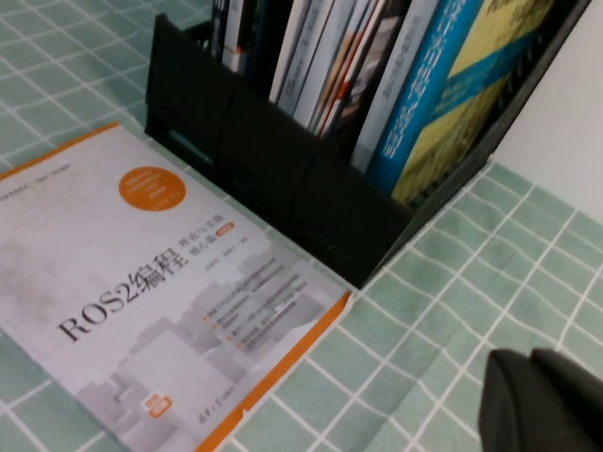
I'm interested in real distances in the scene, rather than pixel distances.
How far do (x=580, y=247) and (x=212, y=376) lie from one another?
39.2 centimetres

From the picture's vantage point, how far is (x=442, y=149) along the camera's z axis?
0.50m

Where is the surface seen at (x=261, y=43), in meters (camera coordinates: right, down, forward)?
(-0.024, -0.142, 0.427)

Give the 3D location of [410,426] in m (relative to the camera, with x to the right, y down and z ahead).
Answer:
(0.077, 0.129, 0.382)

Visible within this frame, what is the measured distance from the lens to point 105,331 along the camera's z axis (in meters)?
0.37

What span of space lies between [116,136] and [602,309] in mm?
451

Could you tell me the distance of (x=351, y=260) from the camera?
442 mm

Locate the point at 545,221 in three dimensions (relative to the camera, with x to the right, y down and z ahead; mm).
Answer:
(250, -11, 572)

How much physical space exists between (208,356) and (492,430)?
28.2 cm

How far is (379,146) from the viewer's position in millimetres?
435

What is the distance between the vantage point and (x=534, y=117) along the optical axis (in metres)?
0.57

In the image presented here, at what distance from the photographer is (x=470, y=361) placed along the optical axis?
43.3cm

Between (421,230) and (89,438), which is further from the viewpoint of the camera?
(421,230)

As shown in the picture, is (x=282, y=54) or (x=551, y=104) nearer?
(x=282, y=54)

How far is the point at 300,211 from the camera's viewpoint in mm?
450

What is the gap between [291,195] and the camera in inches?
17.60

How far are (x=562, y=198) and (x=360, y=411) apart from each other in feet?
1.17

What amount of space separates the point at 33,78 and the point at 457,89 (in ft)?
1.24

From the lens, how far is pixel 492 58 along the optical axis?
17.54 inches

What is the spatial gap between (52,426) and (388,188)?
285 millimetres

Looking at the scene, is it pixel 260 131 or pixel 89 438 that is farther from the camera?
pixel 260 131
